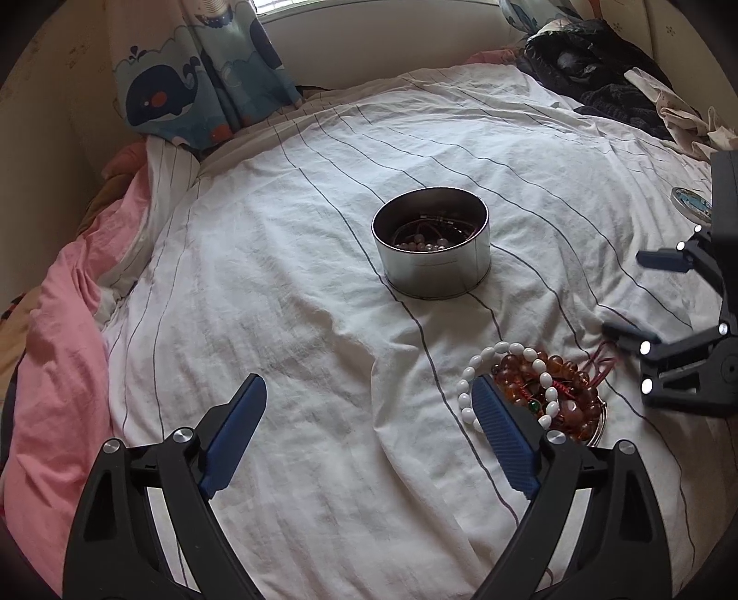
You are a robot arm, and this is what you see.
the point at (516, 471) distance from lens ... 2.6 in
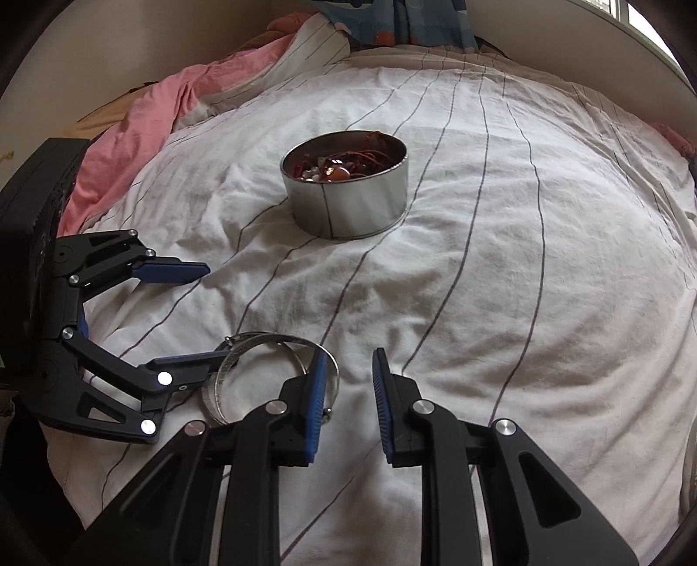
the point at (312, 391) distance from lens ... 3.6 in
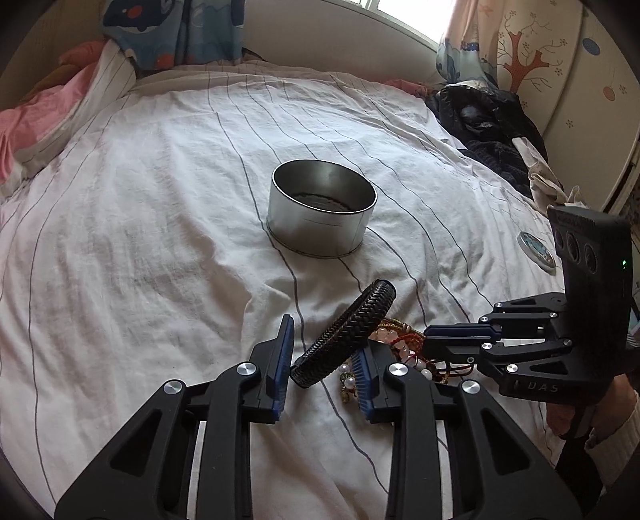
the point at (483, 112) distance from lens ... 23.7 in
